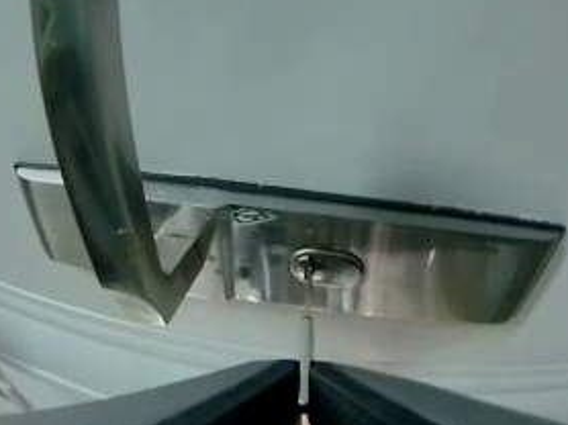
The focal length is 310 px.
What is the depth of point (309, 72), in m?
0.117
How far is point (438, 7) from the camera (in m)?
0.100
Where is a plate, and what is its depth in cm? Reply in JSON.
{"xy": [470, 266], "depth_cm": 14.2}
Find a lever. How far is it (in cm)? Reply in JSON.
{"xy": [92, 133], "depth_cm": 7.7}
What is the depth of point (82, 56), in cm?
6.8
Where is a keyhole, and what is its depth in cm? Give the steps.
Location: (325, 270)
Opposite edges: (291, 268), (364, 268)
Span in the image = 364 - 291 = 73 px
Physical span ~ 3.6 cm
Depth = focal length * physical span / span in the image = 310 * 3.6 / 73 = 15.3 cm
